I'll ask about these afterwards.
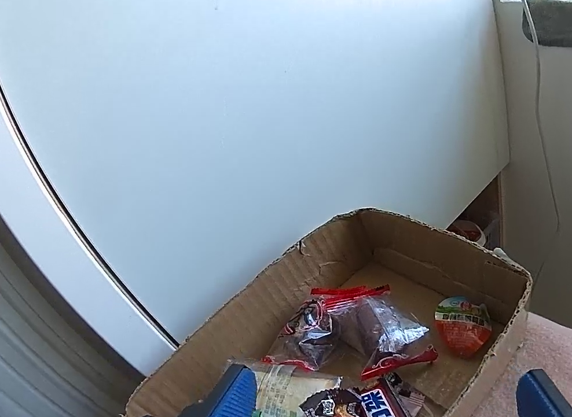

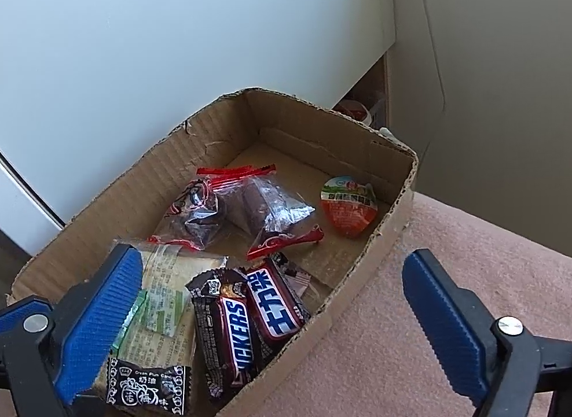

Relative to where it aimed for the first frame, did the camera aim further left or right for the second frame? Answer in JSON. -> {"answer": "right"}
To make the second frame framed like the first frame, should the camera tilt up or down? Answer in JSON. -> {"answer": "up"}
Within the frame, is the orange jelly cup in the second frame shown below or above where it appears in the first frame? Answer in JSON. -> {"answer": "above"}
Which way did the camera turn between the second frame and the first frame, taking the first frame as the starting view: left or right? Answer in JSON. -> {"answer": "right"}
